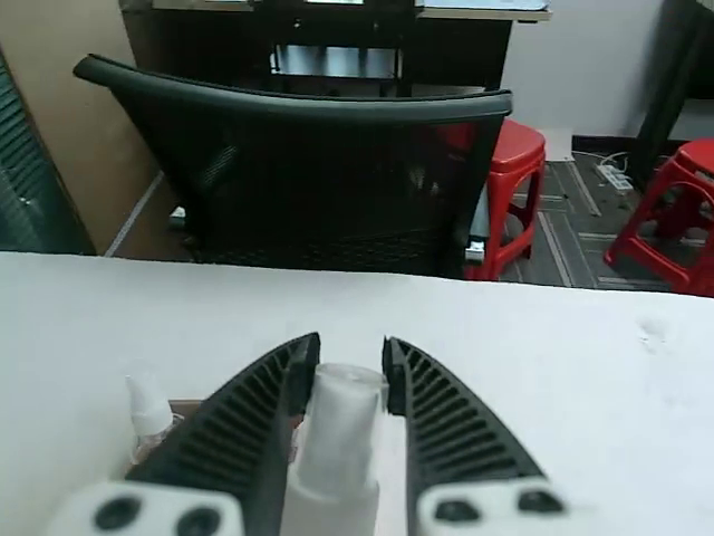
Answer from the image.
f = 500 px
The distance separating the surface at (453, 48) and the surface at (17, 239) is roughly 140.4 cm.
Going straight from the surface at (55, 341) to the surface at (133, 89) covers 26.8 cm.
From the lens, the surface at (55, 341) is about 51.1 cm away.
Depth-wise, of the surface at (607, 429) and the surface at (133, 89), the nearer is the surface at (607, 429).
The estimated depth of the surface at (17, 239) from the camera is 107.6 cm.
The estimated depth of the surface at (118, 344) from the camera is 51.0 cm.
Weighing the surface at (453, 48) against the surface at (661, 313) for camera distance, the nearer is the surface at (661, 313).
